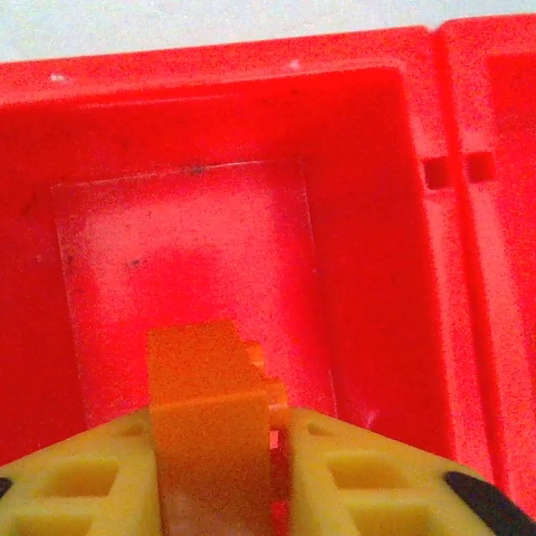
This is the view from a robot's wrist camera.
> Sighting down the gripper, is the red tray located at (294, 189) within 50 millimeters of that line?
yes
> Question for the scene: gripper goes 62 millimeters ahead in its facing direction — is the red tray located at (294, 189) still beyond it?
yes
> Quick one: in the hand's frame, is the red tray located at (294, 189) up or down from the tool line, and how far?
up by 25 millimeters
